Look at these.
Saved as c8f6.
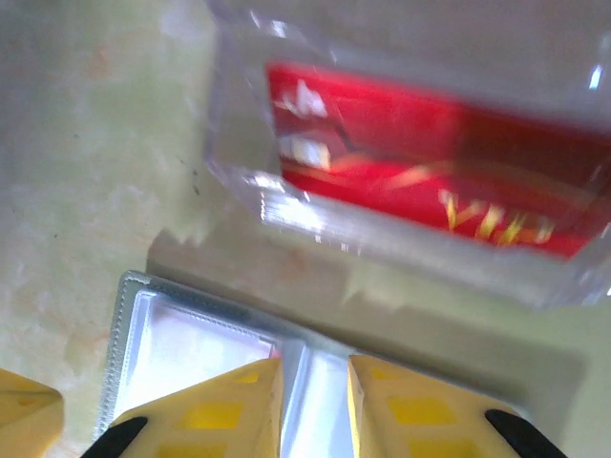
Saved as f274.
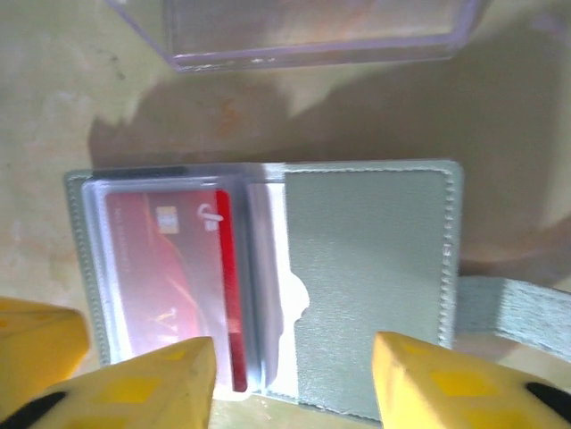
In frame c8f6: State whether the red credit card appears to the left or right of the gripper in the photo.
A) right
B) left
A
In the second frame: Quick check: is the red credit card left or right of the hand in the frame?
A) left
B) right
A
